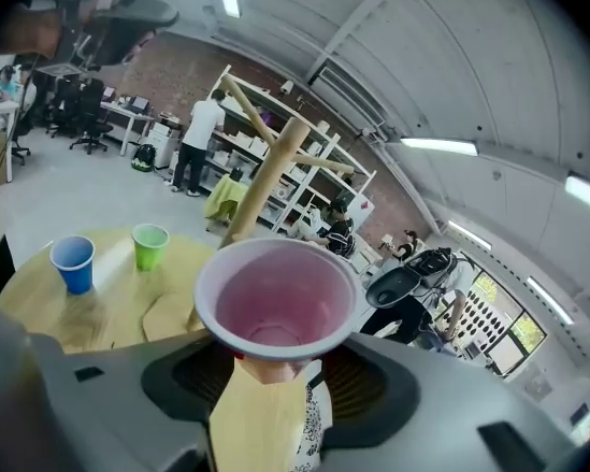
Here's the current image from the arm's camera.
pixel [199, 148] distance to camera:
189 centimeters.
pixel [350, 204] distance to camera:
322 centimeters.
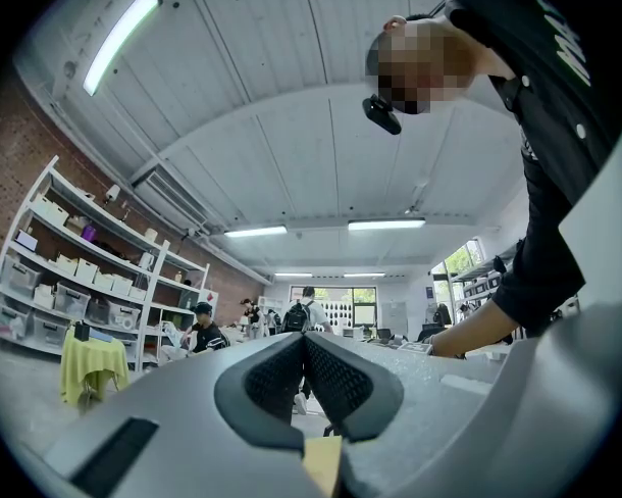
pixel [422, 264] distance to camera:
402 centimeters.
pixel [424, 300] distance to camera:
493 centimeters.
